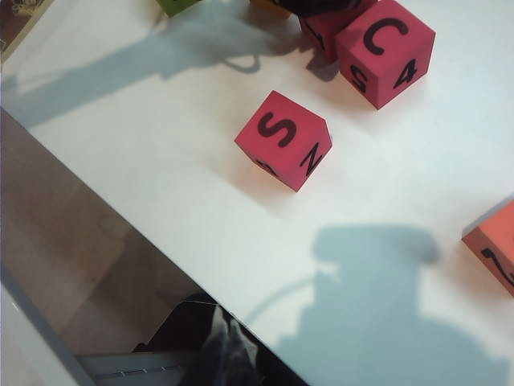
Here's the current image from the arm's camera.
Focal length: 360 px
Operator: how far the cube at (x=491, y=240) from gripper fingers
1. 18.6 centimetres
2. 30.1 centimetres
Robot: 1
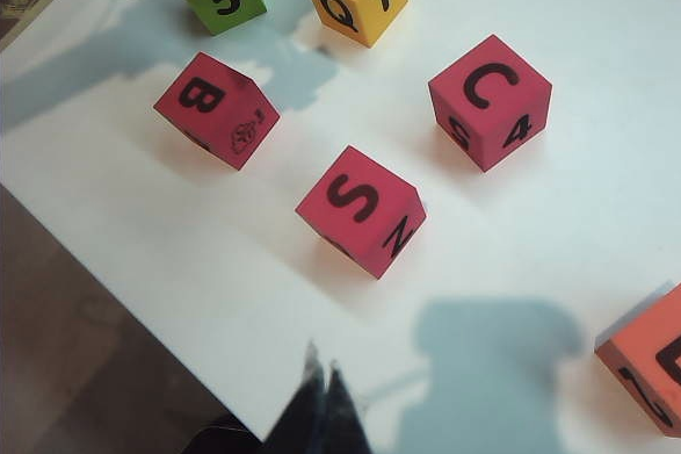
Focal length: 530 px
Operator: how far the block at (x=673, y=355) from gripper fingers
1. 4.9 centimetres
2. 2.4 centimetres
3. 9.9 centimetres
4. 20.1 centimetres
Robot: 4
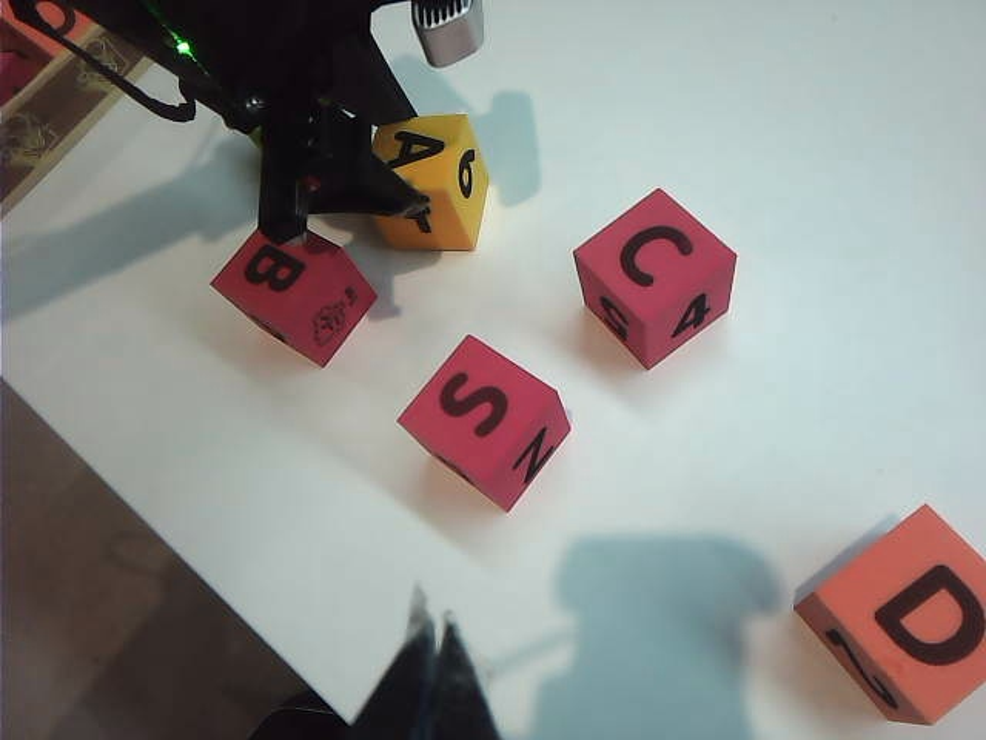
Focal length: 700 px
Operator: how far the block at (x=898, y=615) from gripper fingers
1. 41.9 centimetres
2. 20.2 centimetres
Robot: 2
